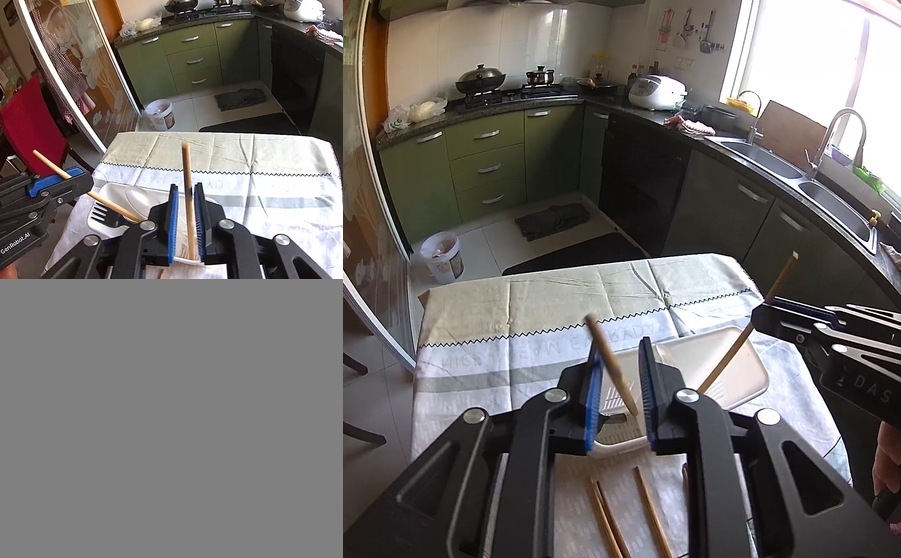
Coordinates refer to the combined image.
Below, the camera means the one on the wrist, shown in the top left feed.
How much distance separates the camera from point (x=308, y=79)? 80.9 centimeters.
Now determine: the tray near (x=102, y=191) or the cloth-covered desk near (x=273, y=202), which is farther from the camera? The cloth-covered desk.
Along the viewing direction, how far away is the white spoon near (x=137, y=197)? 19.7 centimeters.
